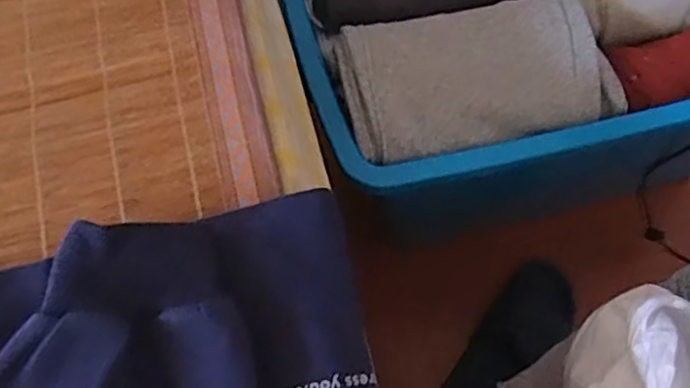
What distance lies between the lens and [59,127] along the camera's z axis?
45.9 cm

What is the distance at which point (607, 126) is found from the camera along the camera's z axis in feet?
1.920

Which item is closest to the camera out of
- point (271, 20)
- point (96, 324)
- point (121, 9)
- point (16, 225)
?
point (96, 324)

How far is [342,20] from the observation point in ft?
2.082

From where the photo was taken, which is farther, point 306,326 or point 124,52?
point 124,52

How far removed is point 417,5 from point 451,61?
9.6cm

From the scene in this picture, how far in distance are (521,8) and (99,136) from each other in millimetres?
400

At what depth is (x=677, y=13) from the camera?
63.2 centimetres

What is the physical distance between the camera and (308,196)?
1.377ft

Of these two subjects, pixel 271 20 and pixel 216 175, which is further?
pixel 271 20

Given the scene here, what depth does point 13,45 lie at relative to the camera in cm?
48.8

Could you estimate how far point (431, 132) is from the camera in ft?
1.934

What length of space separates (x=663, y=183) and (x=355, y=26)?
0.521 metres

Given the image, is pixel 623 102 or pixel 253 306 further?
pixel 623 102

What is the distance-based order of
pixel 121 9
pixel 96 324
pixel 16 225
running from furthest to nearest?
pixel 121 9
pixel 16 225
pixel 96 324

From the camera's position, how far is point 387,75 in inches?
23.01

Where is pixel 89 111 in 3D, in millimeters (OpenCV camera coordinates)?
(-173, -57, 461)

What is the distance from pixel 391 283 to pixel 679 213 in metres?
0.436

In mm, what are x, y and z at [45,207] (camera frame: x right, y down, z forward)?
(-193, 9, 442)

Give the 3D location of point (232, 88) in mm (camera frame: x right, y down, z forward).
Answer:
(-76, -73, 454)

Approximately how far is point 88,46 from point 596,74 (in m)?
0.433

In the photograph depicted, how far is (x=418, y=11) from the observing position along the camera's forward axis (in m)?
0.645

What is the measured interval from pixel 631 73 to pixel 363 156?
277 millimetres
